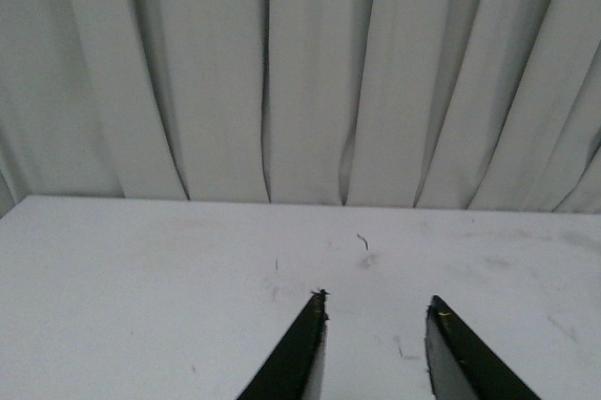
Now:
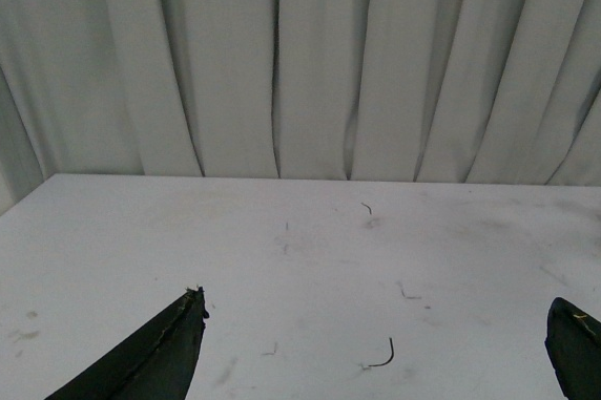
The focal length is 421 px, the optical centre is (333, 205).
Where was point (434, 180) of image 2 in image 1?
[435, 206]
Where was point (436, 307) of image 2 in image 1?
hidden
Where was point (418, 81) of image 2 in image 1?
[422, 107]
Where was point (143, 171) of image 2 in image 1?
[123, 194]
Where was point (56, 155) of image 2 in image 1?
[27, 176]
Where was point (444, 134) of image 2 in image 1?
[448, 162]
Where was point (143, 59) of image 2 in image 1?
[117, 80]
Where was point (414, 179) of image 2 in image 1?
[414, 204]
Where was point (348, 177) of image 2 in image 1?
[343, 203]
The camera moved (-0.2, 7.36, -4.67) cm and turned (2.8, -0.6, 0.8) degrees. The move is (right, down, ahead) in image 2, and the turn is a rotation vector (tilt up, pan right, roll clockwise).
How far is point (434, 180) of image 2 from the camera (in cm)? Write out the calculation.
Match in image 1: (435, 206)
Lens distortion: small
Corrected for the turn = (435, 206) rotated by (-2.8, 0.6, -0.8) degrees = (440, 225)
Disparity in y = 225 - 180 = 45 px
Pixels from centre = 225 - 205 = 20 px
Depth = (focal length × move down - pixels from centre × move ahead) / disparity = (421 × 7.36 - 20 × (-4.67)) / 45 = (3098.56 - (-93.4)) / 45 = 3191.96 / 45 = 70.9 cm
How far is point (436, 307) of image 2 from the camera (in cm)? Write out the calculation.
Match in image 1: hidden, so can't triangulate
Depth by eye ≈ 45.8 cm
